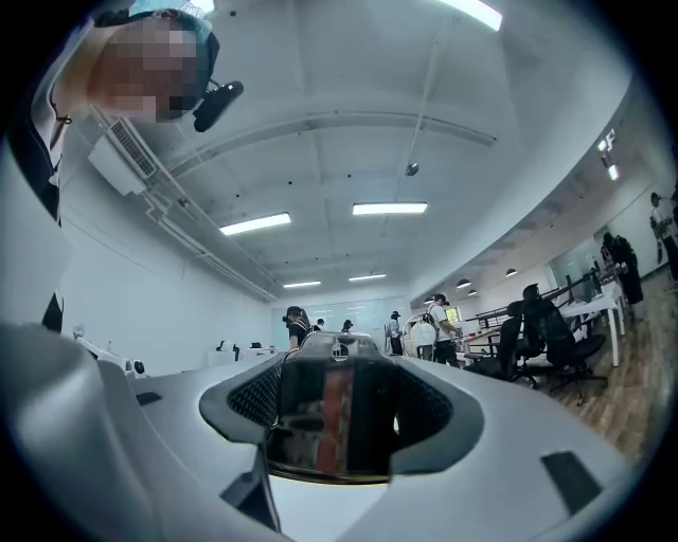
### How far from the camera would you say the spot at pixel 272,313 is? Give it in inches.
Maybe 215.1 in.

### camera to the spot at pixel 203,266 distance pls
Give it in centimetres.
290.0 cm from the camera.

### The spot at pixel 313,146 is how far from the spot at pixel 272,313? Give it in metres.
It comes to 5.282 m.

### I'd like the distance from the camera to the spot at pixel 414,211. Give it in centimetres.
I'd estimate 226.9 cm.

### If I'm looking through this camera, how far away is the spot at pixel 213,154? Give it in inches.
Maybe 59.9 in.

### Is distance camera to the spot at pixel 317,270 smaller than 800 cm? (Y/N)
Y

